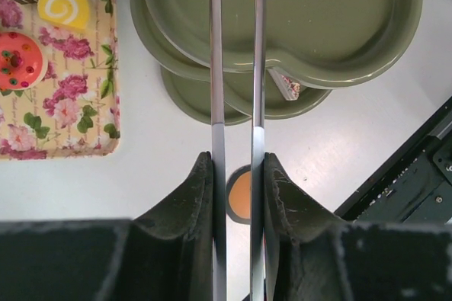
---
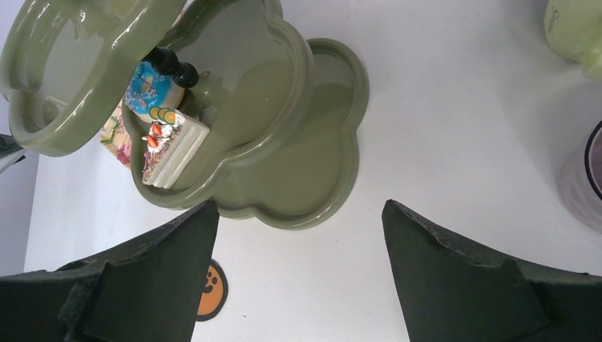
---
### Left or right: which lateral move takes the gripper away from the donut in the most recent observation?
right

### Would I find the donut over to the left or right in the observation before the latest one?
left

